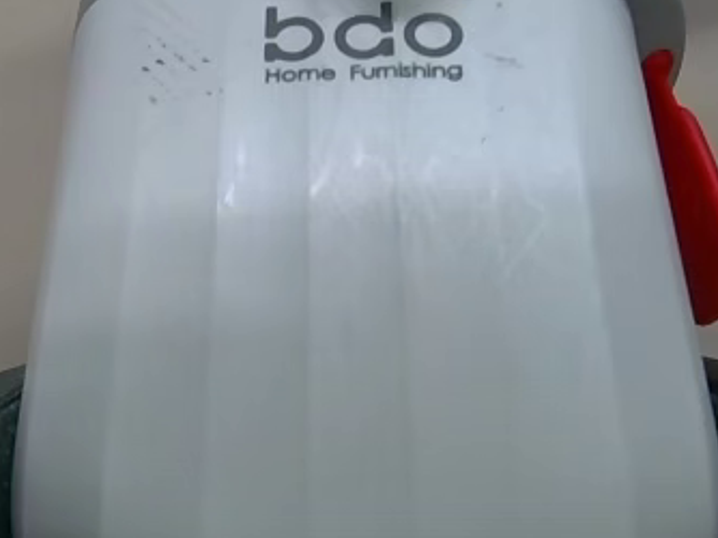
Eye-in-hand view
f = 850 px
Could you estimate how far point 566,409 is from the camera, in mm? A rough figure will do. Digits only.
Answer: 66
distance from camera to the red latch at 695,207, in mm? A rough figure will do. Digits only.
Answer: 90
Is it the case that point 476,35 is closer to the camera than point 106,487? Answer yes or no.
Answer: no
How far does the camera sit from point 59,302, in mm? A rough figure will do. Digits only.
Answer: 72
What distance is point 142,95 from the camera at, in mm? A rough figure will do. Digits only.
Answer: 82
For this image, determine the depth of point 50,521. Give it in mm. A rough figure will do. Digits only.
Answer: 64
